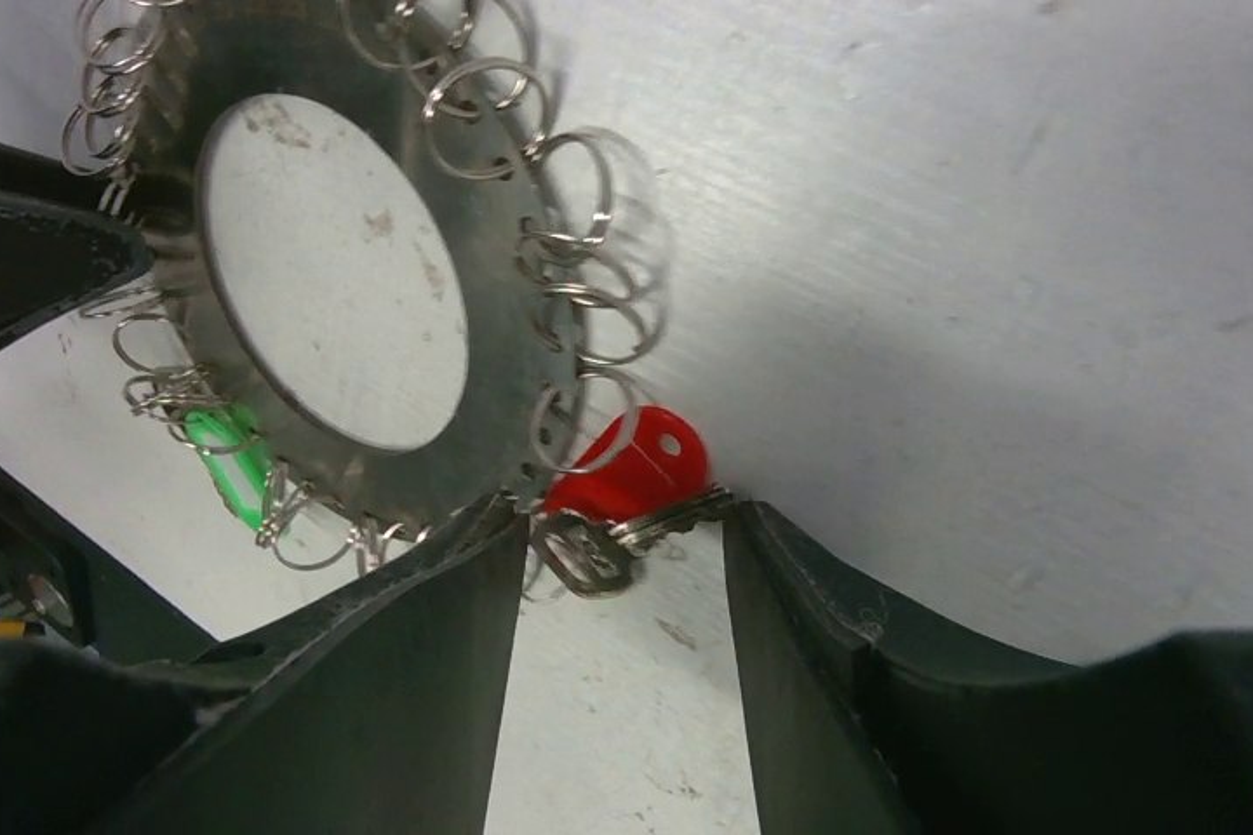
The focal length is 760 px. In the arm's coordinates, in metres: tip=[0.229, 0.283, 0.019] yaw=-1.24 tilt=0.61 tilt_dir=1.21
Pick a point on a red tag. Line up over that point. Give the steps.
Red tag: at (655, 477)
Where the gripper would land: (647, 481)
Offset right in the image ≈ 0.002 m
Offset up in the image ≈ 0.002 m
Image right, in the arm's axes = (cos(yaw), sin(yaw)) = (cos(-1.24), sin(-1.24)) = (0.325, -0.946)
Image up, in the arm's axes = (-sin(yaw), cos(yaw)) = (0.946, 0.325)
Move = offset right · image right + offset up · image up = 0.002 · (0.325, -0.946) + 0.002 · (0.946, 0.325) = (0.003, -0.001) m
Goal = tip + move = (0.229, 0.283) + (0.003, -0.001) = (0.232, 0.282) m
Length of the move = √(0.003² + (-0.001)²) = 0.003 m
Lined up to begin with (within 0.02 m)? 0.003 < 0.02, so yes
